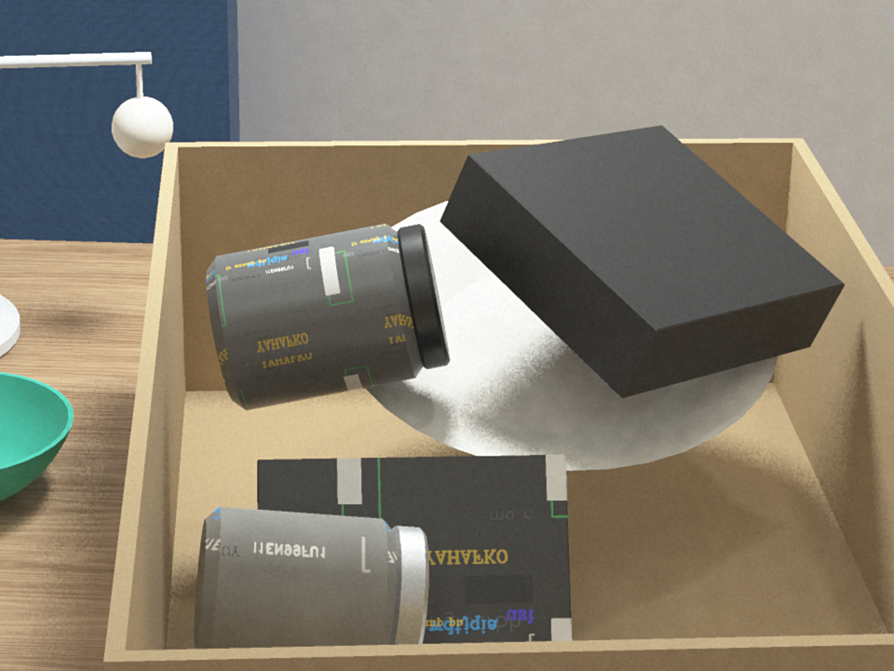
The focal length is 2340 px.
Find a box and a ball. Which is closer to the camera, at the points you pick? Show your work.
Box: pixel (640, 256), depth ≈ 124.1 cm
Ball: pixel (142, 127), depth ≈ 151.5 cm
Compare the depths: 124.1 < 151.5
Closer: box
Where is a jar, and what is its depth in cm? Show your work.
Position in the image: (308, 581)
Edge pixels: (197, 577), (427, 589)
Size in pixels = √((427 − 197)² + (589 − 577)²) = 230 px
True size ≈ 10.6 cm
Distance = focal length × true size ÷ size in pixels = 2340 × 10.6 ÷ 230 = 107.8 cm
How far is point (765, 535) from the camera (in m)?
1.35
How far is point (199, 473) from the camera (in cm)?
140.8
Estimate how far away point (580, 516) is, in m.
1.37
